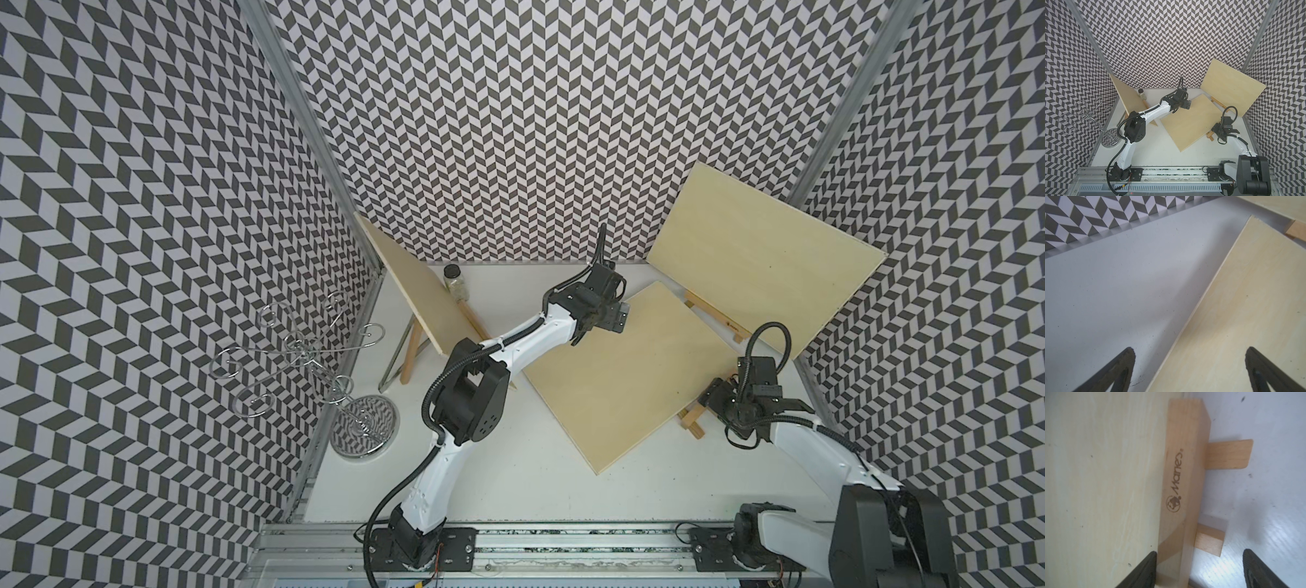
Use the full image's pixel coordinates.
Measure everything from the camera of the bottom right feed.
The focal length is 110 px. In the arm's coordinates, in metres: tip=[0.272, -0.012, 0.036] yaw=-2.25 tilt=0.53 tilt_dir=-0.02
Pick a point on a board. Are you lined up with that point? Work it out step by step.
Board: at (1097, 477)
Going straight down, the gripper lands at: (1201, 547)
Offset right in the image ≈ -0.155 m
Offset up in the image ≈ 0.068 m
Image right, in the arm's axes = (cos(yaw), sin(yaw)) = (cos(-2.25), sin(-2.25)) = (-0.628, -0.778)
Image up, in the arm's axes = (-sin(yaw), cos(yaw)) = (0.778, -0.628)
Move = offset right * image right + offset up * image up = -0.155 * (-0.628, -0.778) + 0.068 * (0.778, -0.628) = (0.150, 0.078) m
Goal = tip + move = (0.272, -0.012) + (0.150, 0.078) = (0.422, 0.066) m
Length of the move = sqrt(0.150^2 + 0.078^2) = 0.169 m
Lined up (within 0.02 m)? 0.169 >= 0.02, so no
